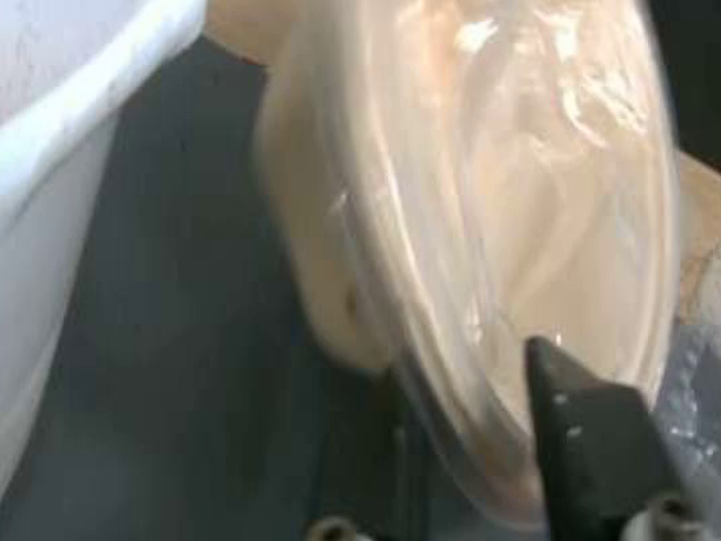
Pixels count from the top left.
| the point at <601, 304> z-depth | 17.0 centimeters. |
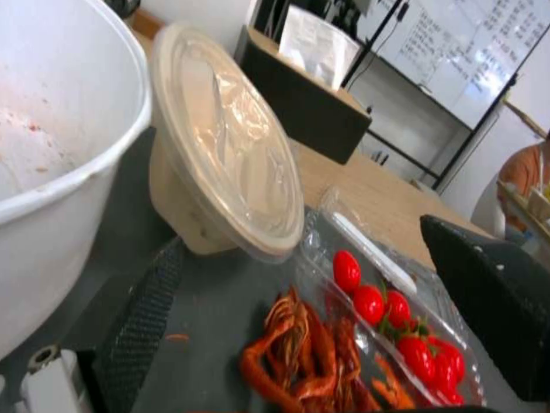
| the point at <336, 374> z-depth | 19.9 centimeters. |
